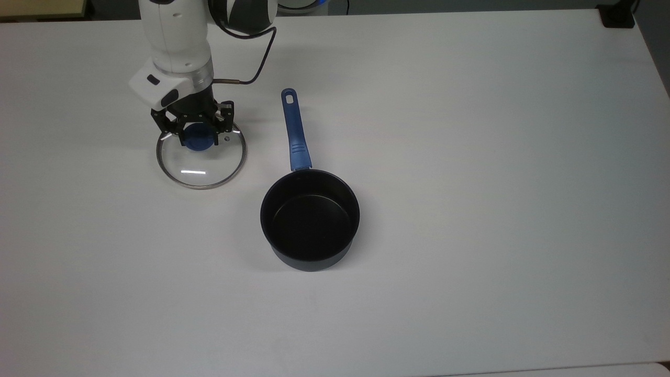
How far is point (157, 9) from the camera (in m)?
0.602
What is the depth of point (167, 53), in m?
0.662
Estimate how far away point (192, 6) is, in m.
0.617
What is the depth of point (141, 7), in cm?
61.2
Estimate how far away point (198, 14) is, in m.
0.635
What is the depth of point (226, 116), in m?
0.835
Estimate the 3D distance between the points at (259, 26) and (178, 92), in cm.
15.9
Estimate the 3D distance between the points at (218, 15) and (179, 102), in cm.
15.6
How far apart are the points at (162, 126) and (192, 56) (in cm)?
20.8
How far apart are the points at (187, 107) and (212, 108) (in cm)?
5.7
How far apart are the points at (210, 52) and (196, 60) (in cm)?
4.1
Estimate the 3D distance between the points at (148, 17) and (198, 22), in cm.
6.4
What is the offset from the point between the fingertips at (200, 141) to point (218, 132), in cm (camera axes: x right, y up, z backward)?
4.4, 1.3, 3.6
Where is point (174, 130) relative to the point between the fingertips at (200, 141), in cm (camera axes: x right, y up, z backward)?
-3.1, 1.4, 5.6
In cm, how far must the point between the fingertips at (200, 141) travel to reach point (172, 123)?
6.7
